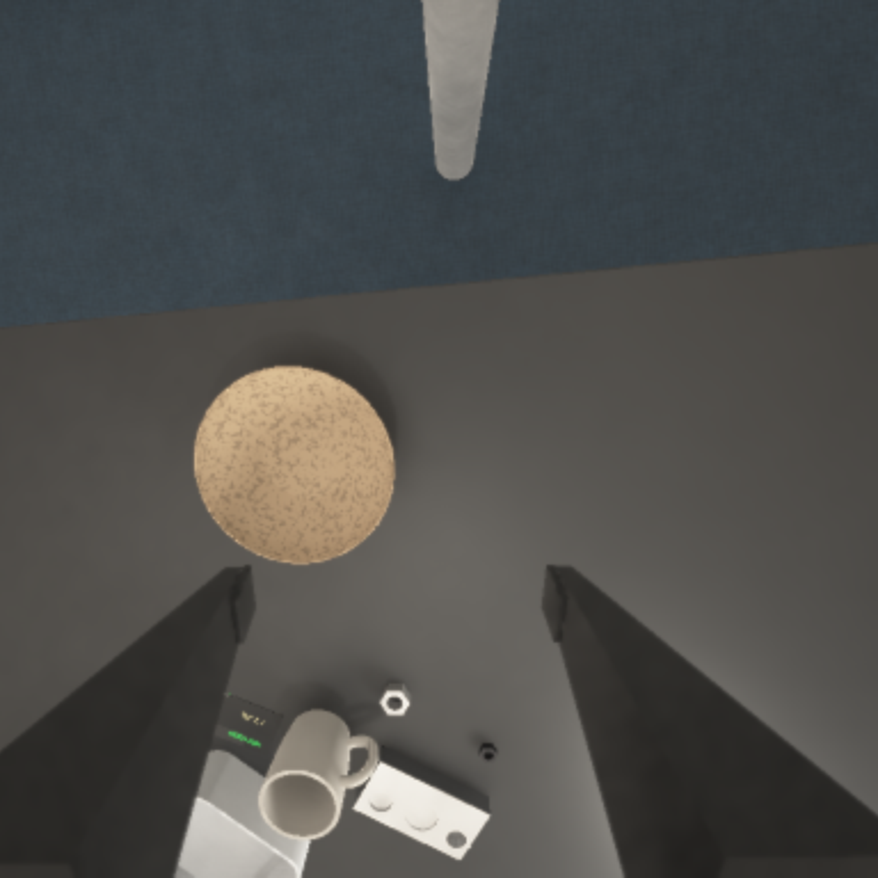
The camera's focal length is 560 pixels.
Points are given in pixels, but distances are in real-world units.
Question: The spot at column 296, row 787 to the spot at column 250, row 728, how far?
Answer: Roughly 7.7 centimeters.

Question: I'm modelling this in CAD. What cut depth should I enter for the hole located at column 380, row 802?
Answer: Roughly 0.5 centimeters.

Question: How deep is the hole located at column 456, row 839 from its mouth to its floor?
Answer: Roughly 1.1 centimeters.

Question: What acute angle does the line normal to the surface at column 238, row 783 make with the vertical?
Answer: Roughly 90°.

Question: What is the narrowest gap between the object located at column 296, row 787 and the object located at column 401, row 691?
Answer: Roughly 2.7 centimeters.

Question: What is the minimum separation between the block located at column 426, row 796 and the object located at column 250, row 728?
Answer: Roughly 10.2 centimeters.

